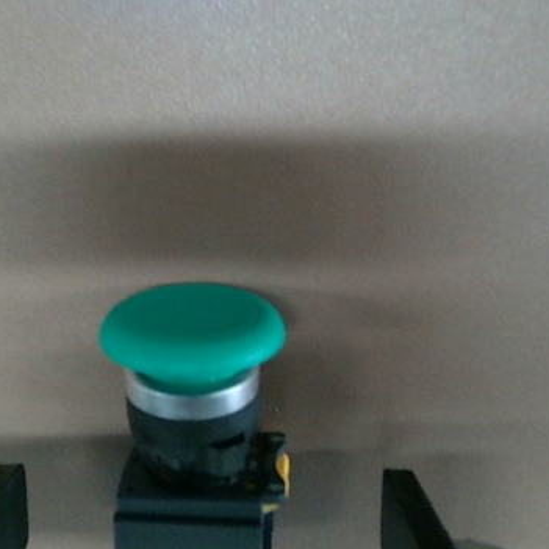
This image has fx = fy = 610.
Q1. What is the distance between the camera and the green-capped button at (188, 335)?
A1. 125 millimeters.

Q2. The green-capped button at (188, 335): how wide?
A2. 38 millimeters.

